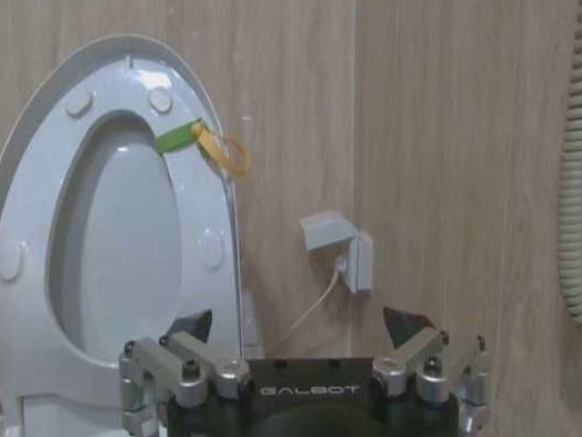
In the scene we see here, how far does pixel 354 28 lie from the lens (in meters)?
0.900

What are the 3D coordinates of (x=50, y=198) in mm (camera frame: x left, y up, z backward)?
(369, 23, -541)

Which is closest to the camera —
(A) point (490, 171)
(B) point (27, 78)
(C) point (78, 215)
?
(A) point (490, 171)

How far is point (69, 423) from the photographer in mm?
575

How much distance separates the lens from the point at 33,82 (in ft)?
2.534

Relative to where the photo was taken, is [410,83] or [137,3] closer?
[410,83]

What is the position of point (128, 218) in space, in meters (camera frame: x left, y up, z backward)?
(0.278, 0.000, -0.606)

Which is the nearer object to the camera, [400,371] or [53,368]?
[400,371]

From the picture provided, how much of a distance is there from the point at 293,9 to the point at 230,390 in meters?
0.855

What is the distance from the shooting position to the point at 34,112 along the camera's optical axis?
0.557 metres

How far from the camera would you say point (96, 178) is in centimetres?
59.6

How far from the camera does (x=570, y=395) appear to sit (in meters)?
0.326

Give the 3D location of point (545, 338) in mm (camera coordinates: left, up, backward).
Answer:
(-245, -87, -351)

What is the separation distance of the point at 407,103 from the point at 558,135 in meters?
0.313

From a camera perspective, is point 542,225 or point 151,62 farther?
point 151,62

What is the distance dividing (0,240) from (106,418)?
0.874 feet

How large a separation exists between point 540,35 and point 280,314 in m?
0.718

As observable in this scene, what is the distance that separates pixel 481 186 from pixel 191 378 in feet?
1.353

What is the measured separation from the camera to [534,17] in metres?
0.353

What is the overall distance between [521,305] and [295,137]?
24.15 inches

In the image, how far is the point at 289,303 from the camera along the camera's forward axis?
93.3cm

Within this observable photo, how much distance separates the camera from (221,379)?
0.129 meters

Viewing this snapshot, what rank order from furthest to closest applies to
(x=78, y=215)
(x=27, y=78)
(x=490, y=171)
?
(x=27, y=78)
(x=78, y=215)
(x=490, y=171)
